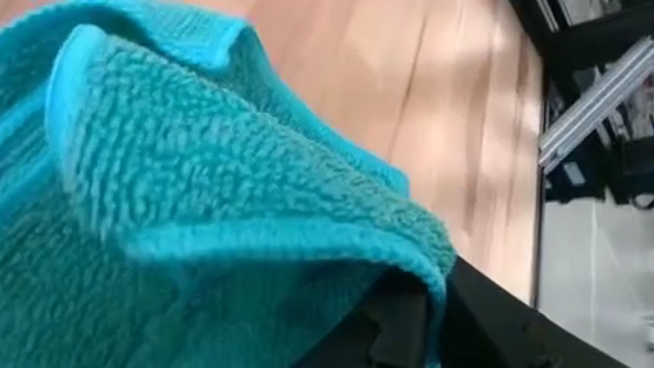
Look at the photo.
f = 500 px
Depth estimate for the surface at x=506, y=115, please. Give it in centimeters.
34.6
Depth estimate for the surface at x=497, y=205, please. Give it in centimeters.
31.3
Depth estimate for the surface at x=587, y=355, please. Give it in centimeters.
5.8
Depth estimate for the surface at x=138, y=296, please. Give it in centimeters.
11.3
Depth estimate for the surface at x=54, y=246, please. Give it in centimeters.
10.8
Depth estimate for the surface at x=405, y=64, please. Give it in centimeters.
24.7
